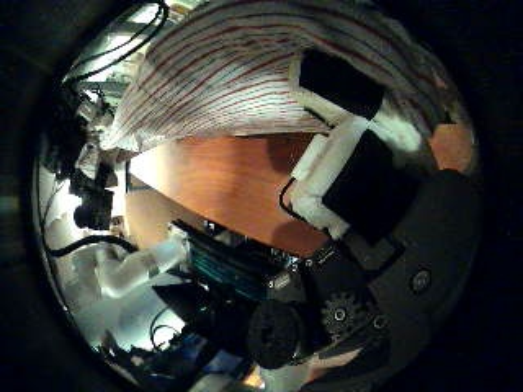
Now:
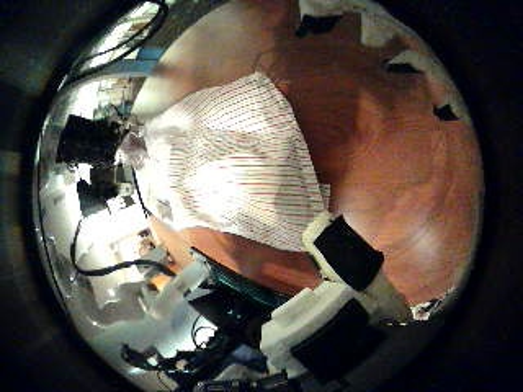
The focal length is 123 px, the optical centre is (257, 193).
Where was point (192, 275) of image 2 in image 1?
[164, 253]
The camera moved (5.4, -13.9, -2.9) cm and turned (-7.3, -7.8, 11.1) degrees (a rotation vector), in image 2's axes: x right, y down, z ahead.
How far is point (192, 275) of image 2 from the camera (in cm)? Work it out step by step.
Match in image 1: (164, 253)
Lens distortion: too large to triangulate
Depth ≈ 41.0 cm
